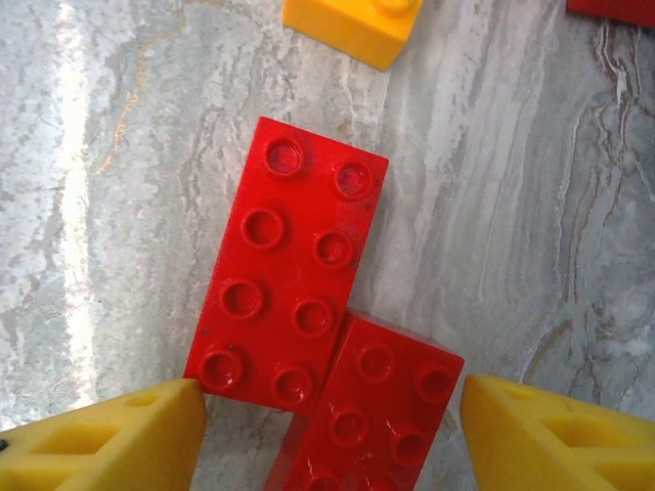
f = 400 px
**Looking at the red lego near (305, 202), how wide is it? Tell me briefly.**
Around 0.030 metres, I'd say.

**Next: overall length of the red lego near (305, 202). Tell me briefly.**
Looks like 0.061 metres.

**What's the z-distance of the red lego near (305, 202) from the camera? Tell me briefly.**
Depth: 0.088 metres.

